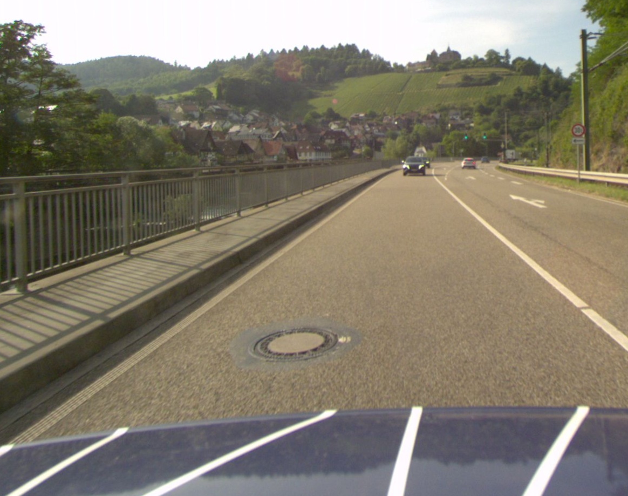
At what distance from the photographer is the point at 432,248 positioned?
8.76 meters

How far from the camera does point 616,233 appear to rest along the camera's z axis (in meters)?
8.95

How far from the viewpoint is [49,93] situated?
5155cm

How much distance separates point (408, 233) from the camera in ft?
34.8

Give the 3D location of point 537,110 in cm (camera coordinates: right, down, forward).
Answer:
(2751, -1652, 5460)

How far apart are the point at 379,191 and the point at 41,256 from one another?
18.0m

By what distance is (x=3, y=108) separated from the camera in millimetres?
42163

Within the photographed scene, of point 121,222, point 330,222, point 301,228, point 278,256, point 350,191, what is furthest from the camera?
point 350,191

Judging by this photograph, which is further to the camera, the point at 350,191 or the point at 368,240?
the point at 350,191

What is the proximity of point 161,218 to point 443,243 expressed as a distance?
491cm

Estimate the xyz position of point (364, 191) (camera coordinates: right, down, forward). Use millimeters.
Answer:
(2587, -2704, 23379)

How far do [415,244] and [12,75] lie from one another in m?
41.4

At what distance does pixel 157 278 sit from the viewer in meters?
7.14

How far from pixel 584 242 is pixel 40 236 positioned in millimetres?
8170

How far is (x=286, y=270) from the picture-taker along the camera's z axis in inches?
312

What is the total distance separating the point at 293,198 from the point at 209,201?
7672mm

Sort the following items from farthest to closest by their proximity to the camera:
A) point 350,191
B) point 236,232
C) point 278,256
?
1. point 350,191
2. point 236,232
3. point 278,256

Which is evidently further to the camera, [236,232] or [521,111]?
[521,111]

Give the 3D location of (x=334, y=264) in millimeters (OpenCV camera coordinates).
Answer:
(406, 237, 8064)

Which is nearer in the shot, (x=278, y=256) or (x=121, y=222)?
(x=121, y=222)

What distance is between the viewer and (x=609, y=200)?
1437cm

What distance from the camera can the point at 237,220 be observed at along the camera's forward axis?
40.5ft

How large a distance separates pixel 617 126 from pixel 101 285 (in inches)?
1450
